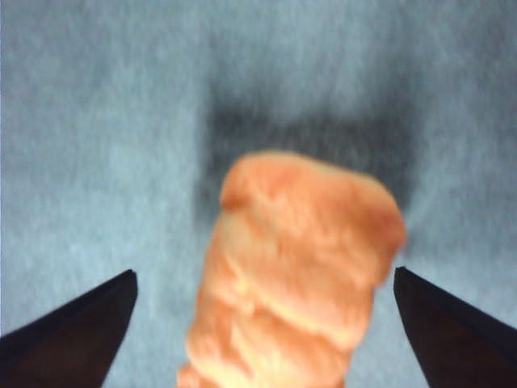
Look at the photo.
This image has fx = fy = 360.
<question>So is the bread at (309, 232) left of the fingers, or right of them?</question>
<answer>right</answer>
